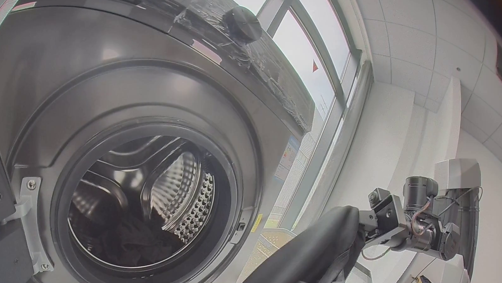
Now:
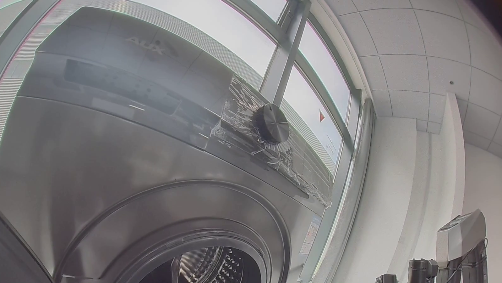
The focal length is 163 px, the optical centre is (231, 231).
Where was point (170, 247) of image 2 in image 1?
[124, 128]
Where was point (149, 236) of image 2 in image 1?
[103, 116]
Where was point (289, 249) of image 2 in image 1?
[263, 166]
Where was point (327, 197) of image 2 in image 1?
[307, 121]
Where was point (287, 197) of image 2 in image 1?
[260, 102]
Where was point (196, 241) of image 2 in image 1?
[154, 126]
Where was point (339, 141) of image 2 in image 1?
[331, 96]
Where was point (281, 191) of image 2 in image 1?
[253, 94]
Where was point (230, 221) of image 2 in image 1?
[194, 112]
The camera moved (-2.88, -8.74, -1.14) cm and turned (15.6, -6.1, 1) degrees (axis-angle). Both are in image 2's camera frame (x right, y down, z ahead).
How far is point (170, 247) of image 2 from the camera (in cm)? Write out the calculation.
Same point in image 1: (124, 128)
Lens distortion: too large to triangulate
Depth by eye ~ 19.3 cm
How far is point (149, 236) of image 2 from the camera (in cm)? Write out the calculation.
Same point in image 1: (103, 116)
Lens distortion: too large to triangulate
Depth by eye ~ 17.8 cm
